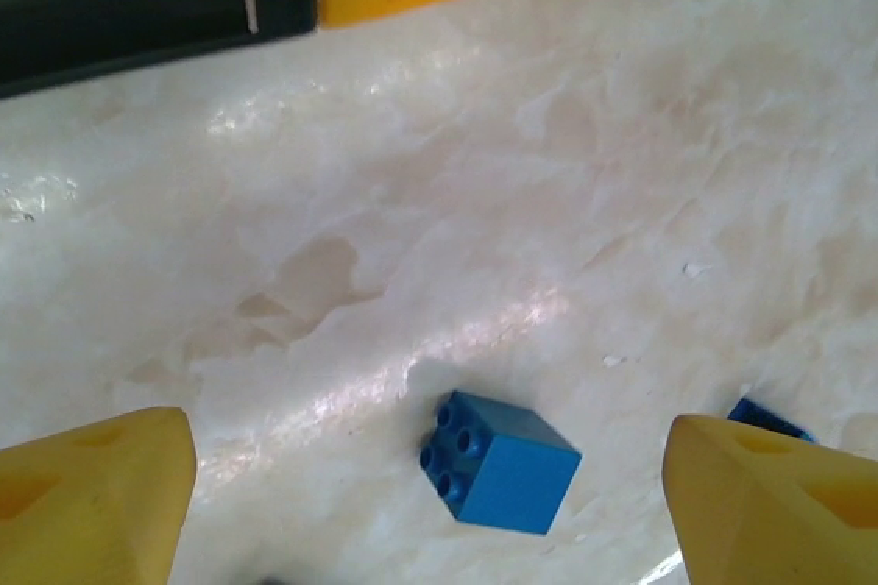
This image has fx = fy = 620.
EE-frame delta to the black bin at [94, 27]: left 6.9 cm, then up 5.2 cm, then forward 6.0 cm
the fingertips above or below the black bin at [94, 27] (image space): below
